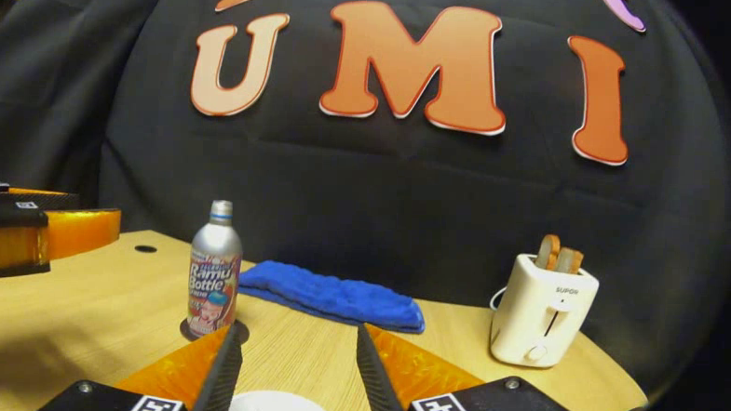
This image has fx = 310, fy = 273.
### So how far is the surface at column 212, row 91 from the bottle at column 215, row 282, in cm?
59.4 cm.

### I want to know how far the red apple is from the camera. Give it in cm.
Not visible.

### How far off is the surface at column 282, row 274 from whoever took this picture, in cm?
53.6 cm.

